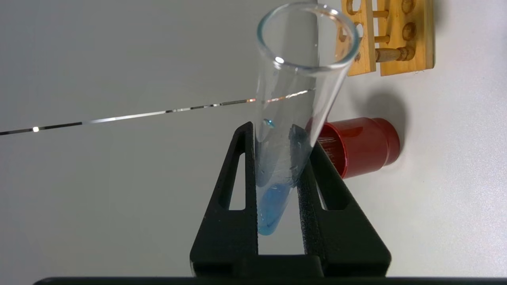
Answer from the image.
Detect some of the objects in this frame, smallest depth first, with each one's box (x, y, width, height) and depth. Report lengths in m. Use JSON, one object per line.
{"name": "wooden test tube rack", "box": [342, 0, 92, 76], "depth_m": 0.295}
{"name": "red cup", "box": [318, 118, 82, 61], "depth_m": 0.313}

